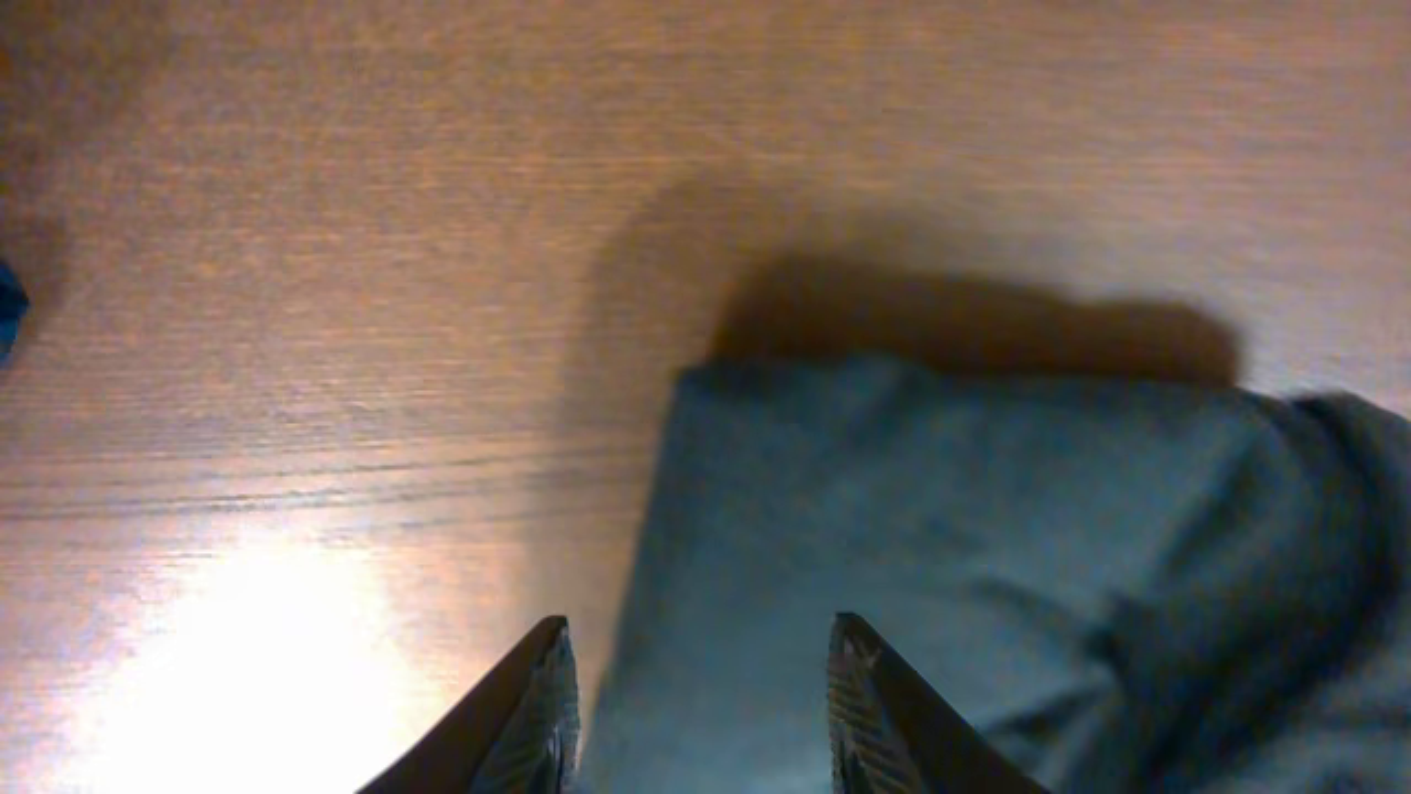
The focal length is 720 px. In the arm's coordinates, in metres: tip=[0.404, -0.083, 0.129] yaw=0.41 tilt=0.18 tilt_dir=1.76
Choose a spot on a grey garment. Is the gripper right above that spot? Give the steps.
Grey garment: pixel (1114, 548)
Going straight down, the gripper lands at: (690, 418)
Error right in the picture ~ 0.114 m
Error up in the picture ~ -0.033 m
Picture right, in the arm's axes = (cos(yaw), sin(yaw)) = (cos(0.41), sin(0.41)) = (0.917, 0.399)
Picture up, in the arm's axes = (-sin(yaw), cos(yaw)) = (-0.399, 0.917)
Move = error right * picture right + error up * picture up = 0.114 * (0.917, 0.399) + (-0.033) * (-0.399, 0.917) = (0.118, 0.015) m
Goal = tip + move = (0.404, -0.083) + (0.118, 0.015) = (0.522, -0.068) m
Distance to move = sqrt(0.118**2 + 0.015**2) = 0.119 m
Lined up (within 0.02 m)? 0.119 >= 0.02, so no
